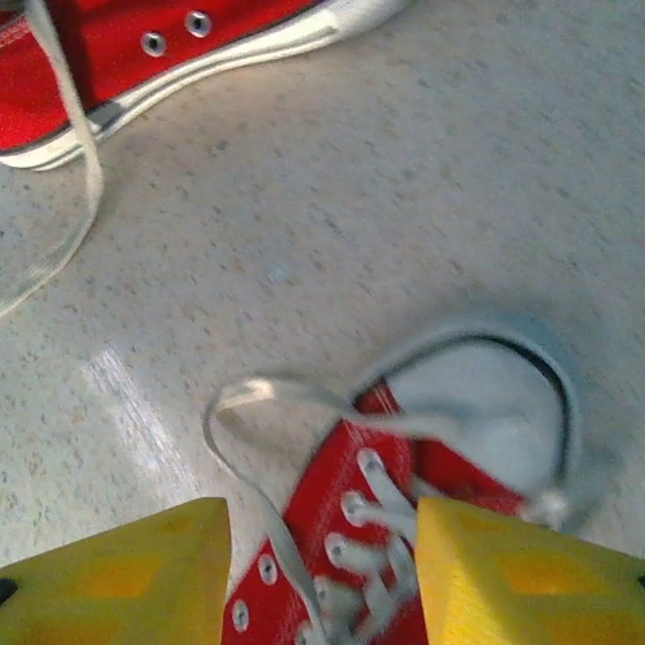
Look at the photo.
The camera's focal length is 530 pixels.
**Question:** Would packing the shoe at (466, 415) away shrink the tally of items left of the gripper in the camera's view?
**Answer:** no

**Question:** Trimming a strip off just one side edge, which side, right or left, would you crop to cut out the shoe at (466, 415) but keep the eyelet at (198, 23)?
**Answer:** right

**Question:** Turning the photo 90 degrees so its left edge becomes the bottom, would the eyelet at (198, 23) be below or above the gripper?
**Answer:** below

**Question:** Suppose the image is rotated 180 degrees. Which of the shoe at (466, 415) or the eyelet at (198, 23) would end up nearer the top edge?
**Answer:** the shoe

